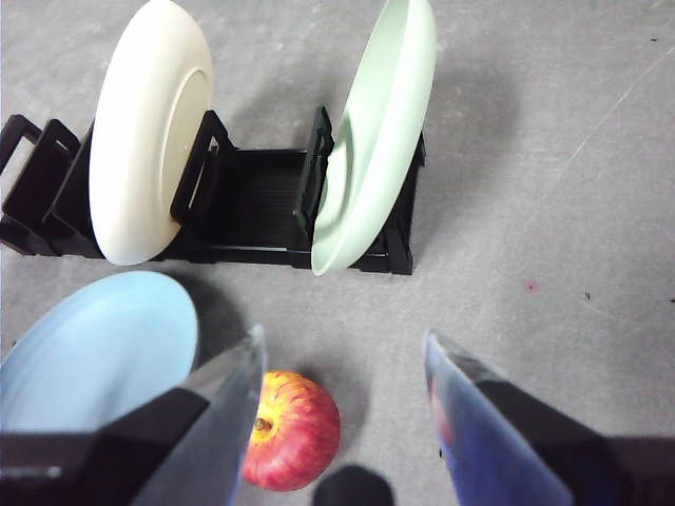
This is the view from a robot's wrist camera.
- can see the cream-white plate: Yes.
